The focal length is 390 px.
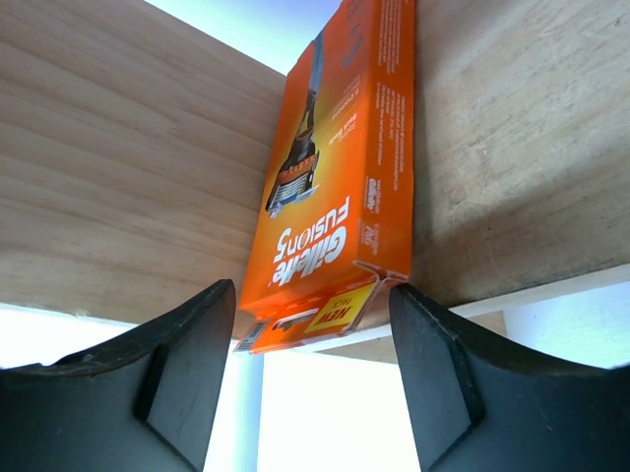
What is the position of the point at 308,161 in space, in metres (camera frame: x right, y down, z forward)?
(-0.002, -0.036, 0.190)

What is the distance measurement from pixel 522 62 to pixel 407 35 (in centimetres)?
7.0

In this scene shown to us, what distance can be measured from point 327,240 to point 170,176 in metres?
0.108

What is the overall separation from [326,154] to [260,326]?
0.086 m

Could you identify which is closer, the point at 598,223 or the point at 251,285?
the point at 598,223

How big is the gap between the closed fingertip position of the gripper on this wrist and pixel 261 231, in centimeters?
7.2

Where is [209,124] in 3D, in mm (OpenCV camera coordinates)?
(-63, -67, 236)

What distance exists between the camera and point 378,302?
0.162 m

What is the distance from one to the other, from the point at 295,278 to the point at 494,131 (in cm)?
9.3

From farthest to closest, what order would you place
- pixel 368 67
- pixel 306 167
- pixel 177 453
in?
pixel 306 167, pixel 368 67, pixel 177 453

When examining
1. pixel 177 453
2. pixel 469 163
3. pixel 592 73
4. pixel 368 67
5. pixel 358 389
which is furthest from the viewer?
pixel 358 389

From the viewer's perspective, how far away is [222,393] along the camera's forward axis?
673 millimetres

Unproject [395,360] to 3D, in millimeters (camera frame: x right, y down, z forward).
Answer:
(54, 83, 255)

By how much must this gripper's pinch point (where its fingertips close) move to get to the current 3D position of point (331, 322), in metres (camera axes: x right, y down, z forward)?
(0.009, 0.011, -0.015)

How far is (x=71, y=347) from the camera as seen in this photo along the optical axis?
0.570 meters

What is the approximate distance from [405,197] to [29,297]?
0.515 feet

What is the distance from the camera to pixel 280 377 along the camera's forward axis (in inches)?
24.60

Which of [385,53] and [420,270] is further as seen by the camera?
[385,53]

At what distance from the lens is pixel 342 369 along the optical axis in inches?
19.73

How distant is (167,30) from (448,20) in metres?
0.171

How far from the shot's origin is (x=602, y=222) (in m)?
0.099

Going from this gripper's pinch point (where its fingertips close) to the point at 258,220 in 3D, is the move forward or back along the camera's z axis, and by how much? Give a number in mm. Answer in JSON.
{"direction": "forward", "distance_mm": 75}

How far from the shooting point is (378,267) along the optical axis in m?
0.132

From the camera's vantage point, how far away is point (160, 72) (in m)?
0.230

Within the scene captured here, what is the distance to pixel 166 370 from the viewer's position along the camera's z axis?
3.31 inches

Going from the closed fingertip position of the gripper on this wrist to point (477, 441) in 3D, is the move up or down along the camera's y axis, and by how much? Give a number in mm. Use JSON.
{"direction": "down", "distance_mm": 19}

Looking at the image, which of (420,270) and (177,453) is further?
(420,270)
